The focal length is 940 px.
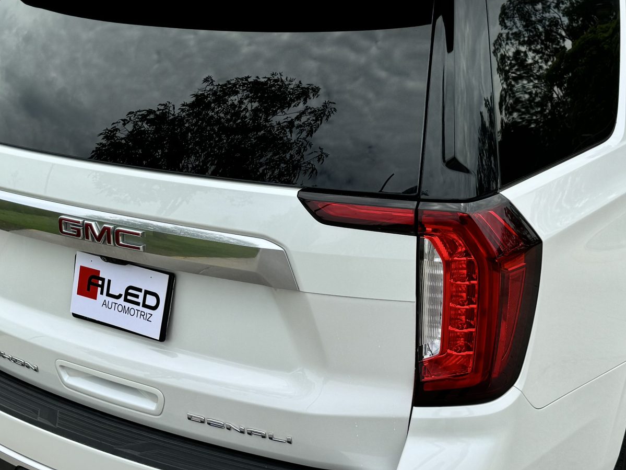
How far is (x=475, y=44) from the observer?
192 centimetres

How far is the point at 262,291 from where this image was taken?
1.96 meters

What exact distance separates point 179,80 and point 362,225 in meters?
0.62

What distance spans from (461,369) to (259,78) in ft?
2.50

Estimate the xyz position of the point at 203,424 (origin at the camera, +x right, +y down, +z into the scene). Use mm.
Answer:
(-243, 420, 2083)

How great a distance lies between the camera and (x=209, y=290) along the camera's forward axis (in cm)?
203

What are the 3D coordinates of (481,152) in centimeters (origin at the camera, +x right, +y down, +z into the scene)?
(34, -16, 188)

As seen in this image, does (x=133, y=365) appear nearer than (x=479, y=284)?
No

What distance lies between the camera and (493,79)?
76.6 inches

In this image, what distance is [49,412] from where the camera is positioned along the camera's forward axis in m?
2.33

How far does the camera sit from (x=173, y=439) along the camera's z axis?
215 centimetres

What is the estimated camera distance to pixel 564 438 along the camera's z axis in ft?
6.81

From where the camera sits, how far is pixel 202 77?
6.97 ft

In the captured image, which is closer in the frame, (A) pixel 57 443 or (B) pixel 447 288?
(B) pixel 447 288

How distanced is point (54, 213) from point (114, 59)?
401 millimetres

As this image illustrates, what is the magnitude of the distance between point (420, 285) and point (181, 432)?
69 cm

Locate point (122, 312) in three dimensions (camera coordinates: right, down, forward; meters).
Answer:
(-0.44, 0.18, 2.17)

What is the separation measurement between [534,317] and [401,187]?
39cm

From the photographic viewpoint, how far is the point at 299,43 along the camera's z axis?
2033 millimetres

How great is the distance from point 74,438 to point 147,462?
0.77 ft
